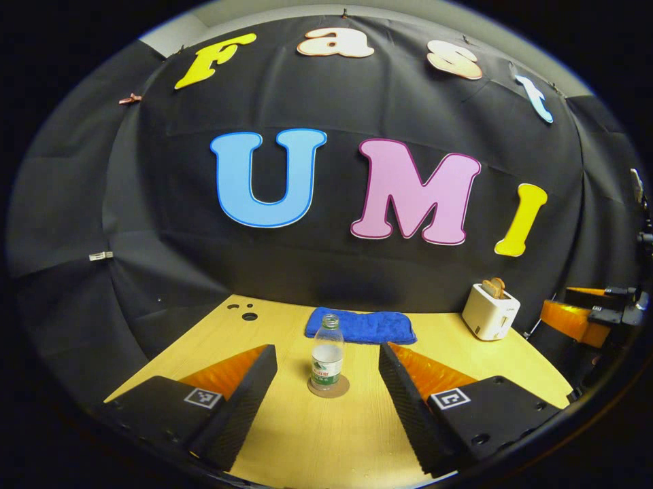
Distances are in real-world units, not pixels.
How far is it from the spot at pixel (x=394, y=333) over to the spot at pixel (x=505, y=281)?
0.504 meters
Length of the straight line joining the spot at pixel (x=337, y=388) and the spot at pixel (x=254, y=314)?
0.405 meters
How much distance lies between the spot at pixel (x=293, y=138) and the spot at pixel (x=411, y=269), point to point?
0.548 meters
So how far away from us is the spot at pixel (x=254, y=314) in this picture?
0.682 meters
